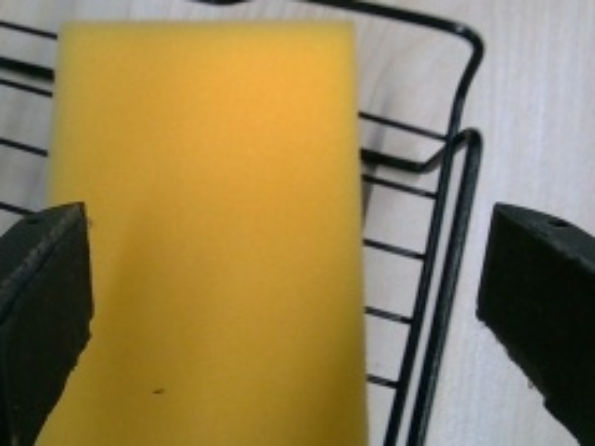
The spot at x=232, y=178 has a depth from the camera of 0.11 metres.
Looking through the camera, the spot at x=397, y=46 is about 0.19 metres away.
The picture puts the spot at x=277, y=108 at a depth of 0.12 metres.
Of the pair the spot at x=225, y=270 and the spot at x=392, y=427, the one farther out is the spot at x=392, y=427.
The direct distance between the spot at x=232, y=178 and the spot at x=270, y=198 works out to 0.01 metres.
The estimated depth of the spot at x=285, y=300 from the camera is 0.11 metres.
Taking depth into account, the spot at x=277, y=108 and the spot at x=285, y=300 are 0.04 metres apart.
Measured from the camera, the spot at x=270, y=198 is 0.12 metres away.
